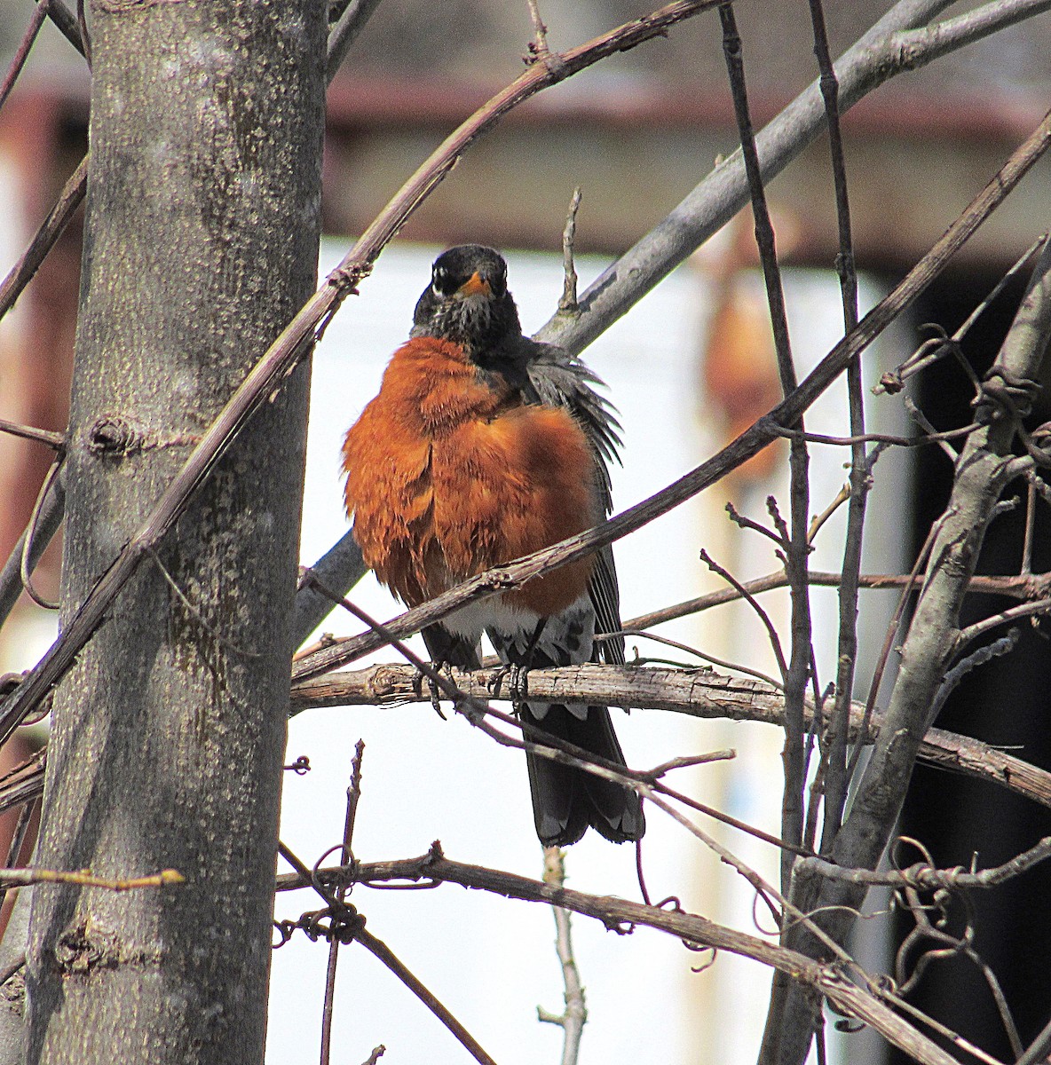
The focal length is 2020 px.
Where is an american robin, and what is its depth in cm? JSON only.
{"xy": [492, 504], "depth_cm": 71.1}
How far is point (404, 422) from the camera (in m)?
0.723
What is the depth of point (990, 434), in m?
0.468
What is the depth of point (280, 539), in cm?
46.0
